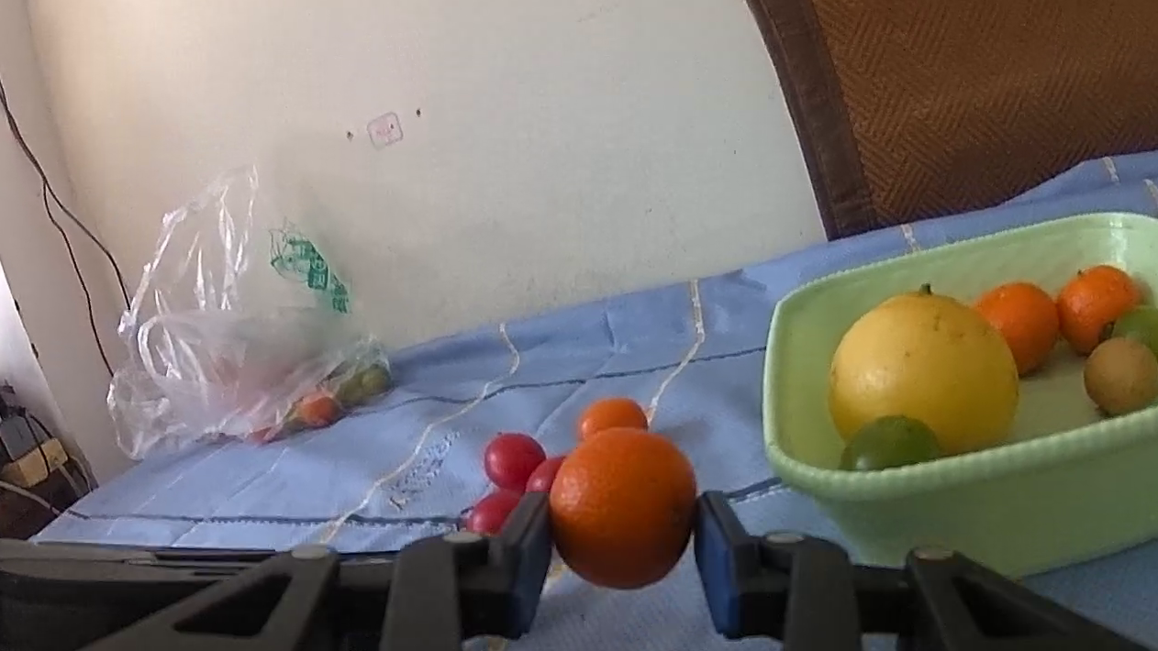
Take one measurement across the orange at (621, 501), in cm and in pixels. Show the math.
True span ≈ 3.4 cm
Edge pixels: (609, 587), (632, 428)
Span in the image = sqrt((632 - 609)^2 + (587 - 428)^2) = 161 px
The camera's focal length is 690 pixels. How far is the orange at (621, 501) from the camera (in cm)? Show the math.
Depth = focal length * true span / span in the image = 690 * 3.4 / 161 = 14.6 cm
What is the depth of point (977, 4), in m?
0.346
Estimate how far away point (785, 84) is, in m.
0.413
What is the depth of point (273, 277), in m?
0.580
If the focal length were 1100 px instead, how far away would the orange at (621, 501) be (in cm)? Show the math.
Depth = focal length * true span / span in the image = 1100 * 3.4 / 161 = 23.2 cm
